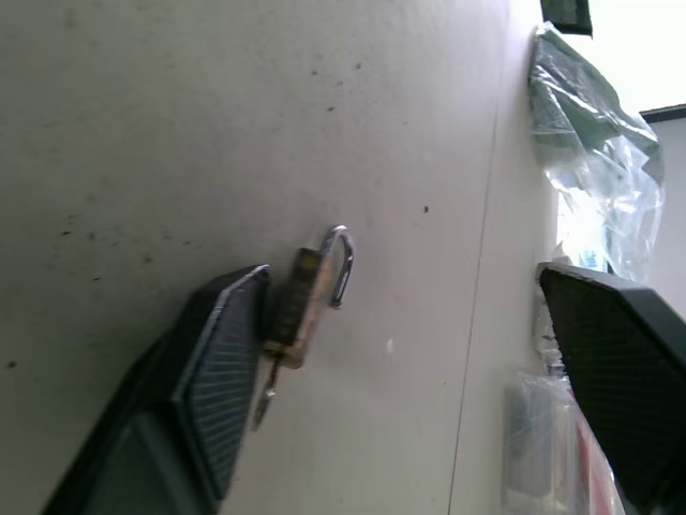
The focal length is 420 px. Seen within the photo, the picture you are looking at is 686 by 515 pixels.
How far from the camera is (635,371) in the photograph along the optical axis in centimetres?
6.6

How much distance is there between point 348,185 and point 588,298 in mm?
78

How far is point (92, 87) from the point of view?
0.073 metres

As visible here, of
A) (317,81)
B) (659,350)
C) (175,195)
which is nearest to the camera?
(659,350)

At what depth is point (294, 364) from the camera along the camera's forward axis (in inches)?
3.79

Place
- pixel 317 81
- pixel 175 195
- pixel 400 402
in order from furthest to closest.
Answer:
pixel 400 402, pixel 317 81, pixel 175 195

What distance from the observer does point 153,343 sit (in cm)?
7.9

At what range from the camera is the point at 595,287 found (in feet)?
0.250

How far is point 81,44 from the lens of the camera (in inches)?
2.83

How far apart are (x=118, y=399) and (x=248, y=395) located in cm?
2.6

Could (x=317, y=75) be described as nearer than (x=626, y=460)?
No

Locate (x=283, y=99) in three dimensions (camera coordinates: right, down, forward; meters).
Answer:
(-0.014, -0.042, 0.112)

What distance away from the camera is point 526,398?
30.3cm

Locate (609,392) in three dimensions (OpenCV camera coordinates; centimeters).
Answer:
(4.7, 2.3, 7.2)

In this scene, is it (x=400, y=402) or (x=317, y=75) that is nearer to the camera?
(x=317, y=75)

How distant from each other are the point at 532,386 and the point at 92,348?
30.8 cm

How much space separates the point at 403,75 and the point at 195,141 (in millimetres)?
110

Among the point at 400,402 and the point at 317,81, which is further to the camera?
the point at 400,402

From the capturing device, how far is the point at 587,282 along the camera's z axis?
7.9 centimetres

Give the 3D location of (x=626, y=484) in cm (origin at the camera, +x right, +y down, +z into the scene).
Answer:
(4.9, 3.8, 7.1)

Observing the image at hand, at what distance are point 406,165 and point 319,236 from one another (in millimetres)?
67

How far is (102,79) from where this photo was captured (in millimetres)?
75

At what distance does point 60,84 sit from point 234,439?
2.60 inches
